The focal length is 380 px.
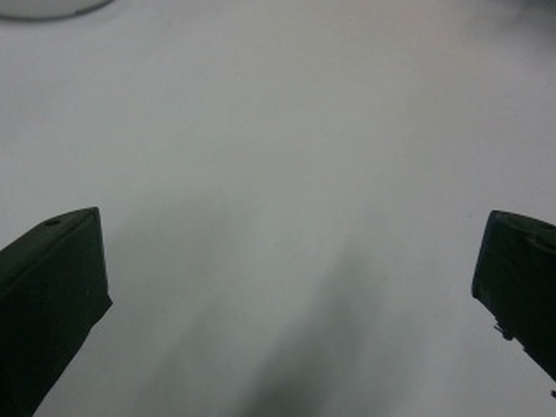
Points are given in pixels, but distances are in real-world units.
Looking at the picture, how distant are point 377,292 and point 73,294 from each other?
0.381ft

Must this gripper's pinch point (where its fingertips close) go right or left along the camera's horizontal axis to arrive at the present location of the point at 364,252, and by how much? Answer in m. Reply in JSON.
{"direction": "right", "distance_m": 0.034}

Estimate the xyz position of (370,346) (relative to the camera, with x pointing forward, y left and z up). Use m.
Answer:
(0.141, -0.034, -0.051)

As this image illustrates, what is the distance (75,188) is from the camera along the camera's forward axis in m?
0.151

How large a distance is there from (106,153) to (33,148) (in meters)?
0.031

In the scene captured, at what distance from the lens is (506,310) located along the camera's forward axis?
81 millimetres

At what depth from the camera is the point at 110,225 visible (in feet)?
0.477

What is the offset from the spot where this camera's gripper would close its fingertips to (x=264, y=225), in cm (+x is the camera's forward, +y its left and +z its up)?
(4.6, 0.8, 0.1)

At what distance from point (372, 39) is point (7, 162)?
224 millimetres

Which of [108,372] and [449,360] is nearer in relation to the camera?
[108,372]

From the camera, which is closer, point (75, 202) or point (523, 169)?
point (75, 202)

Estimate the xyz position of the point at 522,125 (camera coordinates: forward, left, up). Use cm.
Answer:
(23.2, -14.4, 4.9)

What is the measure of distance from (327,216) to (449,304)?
61mm

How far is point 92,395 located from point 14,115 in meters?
0.129

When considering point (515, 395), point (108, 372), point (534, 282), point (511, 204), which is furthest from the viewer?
point (511, 204)

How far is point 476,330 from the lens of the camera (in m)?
0.154

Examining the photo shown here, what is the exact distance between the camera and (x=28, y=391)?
0.060 meters

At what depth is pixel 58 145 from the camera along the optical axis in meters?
0.161

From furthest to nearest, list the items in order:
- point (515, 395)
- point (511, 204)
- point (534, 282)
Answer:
point (511, 204) > point (515, 395) > point (534, 282)

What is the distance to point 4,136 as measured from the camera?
0.157m

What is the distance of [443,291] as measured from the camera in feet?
0.527

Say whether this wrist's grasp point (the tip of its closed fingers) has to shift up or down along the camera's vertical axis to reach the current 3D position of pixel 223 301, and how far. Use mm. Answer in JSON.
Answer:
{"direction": "down", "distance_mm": 27}

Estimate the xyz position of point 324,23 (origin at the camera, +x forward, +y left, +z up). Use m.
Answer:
(0.253, -0.030, 0.123)

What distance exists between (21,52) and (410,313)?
0.735 feet

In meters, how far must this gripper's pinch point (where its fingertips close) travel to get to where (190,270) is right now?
0.049

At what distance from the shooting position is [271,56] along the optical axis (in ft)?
0.733

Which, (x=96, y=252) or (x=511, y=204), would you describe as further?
(x=511, y=204)
